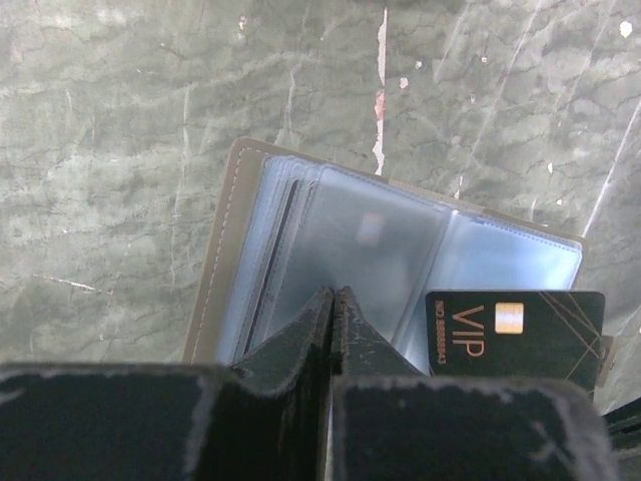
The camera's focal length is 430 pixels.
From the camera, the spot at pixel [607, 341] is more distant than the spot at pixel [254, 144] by 78 millimetres.
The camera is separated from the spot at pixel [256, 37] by 139 millimetres.
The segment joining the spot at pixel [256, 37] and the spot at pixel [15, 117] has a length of 73 millimetres.
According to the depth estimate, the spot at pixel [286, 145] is 150 millimetres from the camera.
